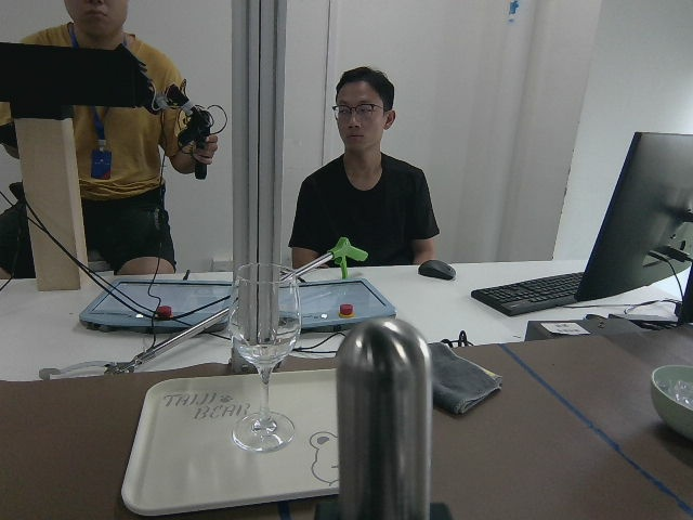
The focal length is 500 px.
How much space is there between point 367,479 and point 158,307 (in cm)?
100.6

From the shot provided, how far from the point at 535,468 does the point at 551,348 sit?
1.071 feet

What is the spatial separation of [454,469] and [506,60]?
2.47 meters

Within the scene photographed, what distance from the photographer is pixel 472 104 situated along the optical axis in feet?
9.17

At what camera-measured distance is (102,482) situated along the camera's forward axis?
1.617ft

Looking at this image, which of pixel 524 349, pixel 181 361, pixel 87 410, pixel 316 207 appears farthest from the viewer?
pixel 316 207

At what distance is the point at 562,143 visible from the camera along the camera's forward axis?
7.478 feet

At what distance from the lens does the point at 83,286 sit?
1239 millimetres

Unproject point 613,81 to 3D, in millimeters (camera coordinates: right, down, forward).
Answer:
(1158, -788, 2185)

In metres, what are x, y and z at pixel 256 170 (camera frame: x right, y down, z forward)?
(-0.112, -0.113, 0.619)

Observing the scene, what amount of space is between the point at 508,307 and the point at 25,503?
40.97 inches

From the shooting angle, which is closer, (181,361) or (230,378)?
(230,378)

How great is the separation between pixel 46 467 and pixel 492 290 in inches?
42.50

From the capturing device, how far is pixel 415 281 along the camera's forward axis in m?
1.42

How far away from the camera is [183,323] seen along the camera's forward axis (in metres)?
1.02

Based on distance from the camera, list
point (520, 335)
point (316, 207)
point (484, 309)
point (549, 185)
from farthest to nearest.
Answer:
1. point (549, 185)
2. point (316, 207)
3. point (484, 309)
4. point (520, 335)

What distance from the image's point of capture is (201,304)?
1.11 meters

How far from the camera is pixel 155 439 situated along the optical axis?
21.93 inches

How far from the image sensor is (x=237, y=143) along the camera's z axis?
0.61 metres

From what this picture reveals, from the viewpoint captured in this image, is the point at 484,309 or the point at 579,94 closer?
the point at 484,309

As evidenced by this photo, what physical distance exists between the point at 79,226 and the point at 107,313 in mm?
313

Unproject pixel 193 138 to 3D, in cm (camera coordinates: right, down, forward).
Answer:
(-38.3, -31.0, 125.3)

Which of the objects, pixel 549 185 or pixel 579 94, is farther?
pixel 549 185
